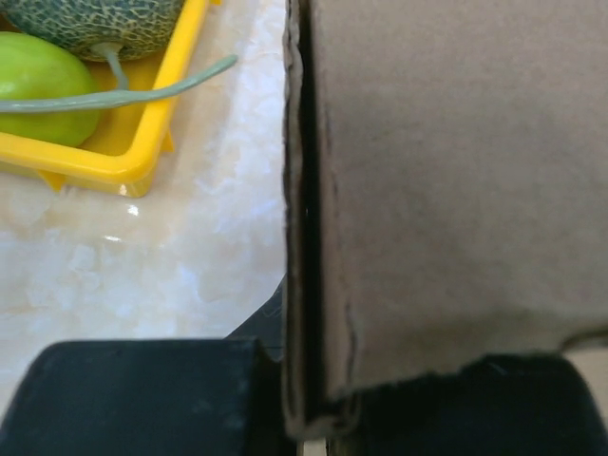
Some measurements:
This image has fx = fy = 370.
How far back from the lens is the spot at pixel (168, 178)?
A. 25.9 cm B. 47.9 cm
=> A
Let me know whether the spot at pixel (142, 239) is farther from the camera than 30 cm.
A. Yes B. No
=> B
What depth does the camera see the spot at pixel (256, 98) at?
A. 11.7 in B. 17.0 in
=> A
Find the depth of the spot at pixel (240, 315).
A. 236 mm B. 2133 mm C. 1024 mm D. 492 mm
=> A
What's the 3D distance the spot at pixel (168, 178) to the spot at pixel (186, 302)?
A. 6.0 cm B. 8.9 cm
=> B
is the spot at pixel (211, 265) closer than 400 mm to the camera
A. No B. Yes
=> B
